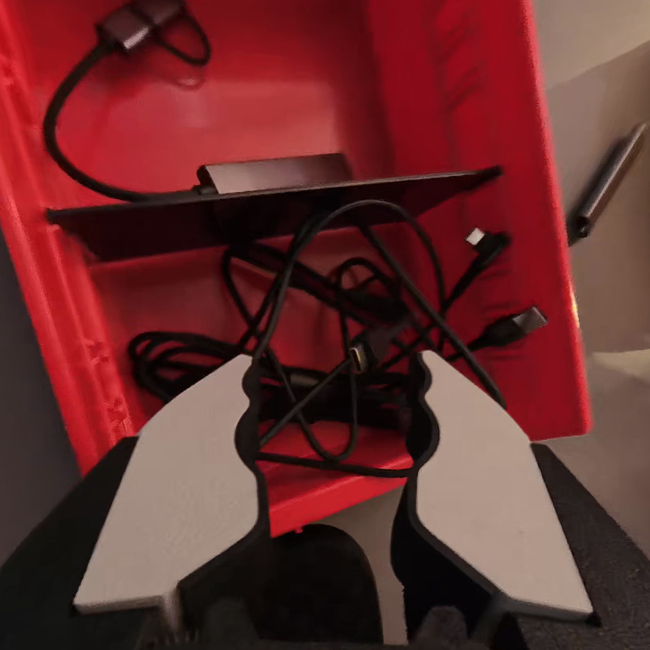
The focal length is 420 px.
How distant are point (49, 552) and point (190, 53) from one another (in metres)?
0.259

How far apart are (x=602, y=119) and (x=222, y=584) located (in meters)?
0.442

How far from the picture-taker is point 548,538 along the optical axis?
6.5cm

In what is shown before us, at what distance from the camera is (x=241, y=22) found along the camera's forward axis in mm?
263

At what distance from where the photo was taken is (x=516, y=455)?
0.084 m

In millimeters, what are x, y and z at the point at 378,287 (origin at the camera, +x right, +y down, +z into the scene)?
(35, -20, 278)

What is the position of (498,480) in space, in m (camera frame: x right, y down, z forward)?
(0.034, 0.031, 0.077)

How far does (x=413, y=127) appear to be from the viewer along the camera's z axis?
0.886ft

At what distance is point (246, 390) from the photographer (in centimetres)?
10.7

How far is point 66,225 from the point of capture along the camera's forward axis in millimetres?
159

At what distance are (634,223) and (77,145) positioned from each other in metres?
0.417

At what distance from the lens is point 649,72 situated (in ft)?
1.287

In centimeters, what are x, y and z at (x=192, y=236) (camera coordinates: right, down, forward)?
(-6.2, -3.8, 20.8)

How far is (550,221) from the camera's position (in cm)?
20.2

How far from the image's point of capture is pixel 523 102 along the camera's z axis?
0.207 m
